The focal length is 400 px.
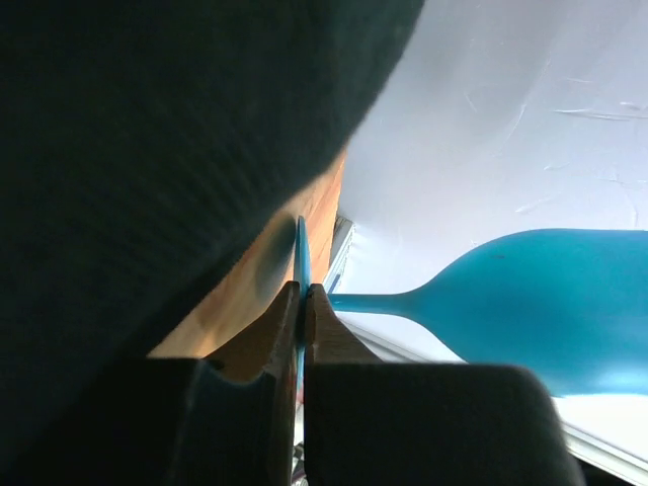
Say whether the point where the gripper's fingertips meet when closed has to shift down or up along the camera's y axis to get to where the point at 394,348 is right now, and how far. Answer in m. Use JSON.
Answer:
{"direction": "down", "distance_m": 0.139}

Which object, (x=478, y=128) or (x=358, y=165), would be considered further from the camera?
(x=358, y=165)

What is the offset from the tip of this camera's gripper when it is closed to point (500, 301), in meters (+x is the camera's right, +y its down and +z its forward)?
(0.077, 0.004, 0.004)

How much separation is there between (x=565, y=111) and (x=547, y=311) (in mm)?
136

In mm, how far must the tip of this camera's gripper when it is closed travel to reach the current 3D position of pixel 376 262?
315

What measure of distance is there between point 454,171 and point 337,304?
0.172 metres

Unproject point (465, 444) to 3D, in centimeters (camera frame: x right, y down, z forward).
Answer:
(1.1, 1.6, 3.0)

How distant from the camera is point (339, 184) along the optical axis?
243 millimetres

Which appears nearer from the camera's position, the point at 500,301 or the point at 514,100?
the point at 500,301

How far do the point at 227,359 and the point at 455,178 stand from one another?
0.260 m

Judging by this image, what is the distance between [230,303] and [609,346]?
13.4 cm

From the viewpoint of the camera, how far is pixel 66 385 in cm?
3.3

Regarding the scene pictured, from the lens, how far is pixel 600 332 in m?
0.138

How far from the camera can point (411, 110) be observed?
0.263 m

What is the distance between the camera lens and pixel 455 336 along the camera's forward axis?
0.160 m

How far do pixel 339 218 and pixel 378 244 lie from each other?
0.166ft

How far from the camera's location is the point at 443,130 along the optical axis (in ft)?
0.872

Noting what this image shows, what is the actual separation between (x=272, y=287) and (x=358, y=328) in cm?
42.9

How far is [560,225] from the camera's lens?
0.290 metres

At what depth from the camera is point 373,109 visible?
0.277 metres

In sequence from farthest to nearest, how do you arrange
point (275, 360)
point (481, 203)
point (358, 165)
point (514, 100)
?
point (358, 165) → point (481, 203) → point (514, 100) → point (275, 360)

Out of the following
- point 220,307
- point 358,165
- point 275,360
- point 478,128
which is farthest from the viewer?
point 358,165

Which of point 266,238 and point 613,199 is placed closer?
point 266,238

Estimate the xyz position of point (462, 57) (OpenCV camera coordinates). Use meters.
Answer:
(0.080, -0.103, 0.220)

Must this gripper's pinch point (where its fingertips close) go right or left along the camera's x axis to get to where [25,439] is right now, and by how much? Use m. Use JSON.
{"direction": "left", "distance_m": 0.016}

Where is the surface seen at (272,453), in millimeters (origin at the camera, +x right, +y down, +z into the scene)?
(-8, 35, 65)

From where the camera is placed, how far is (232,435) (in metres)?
0.047
